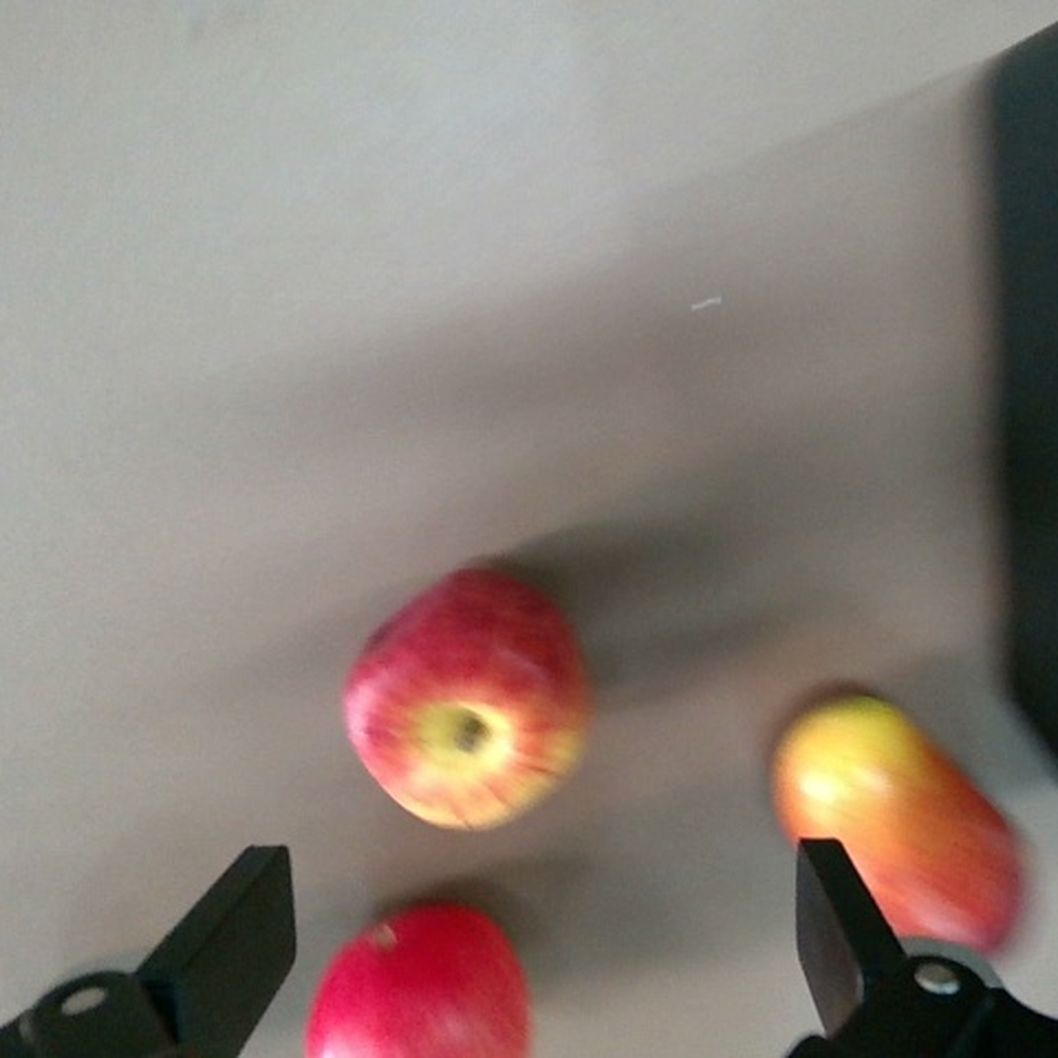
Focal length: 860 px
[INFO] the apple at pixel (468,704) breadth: 73 mm
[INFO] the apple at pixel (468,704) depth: 236 mm
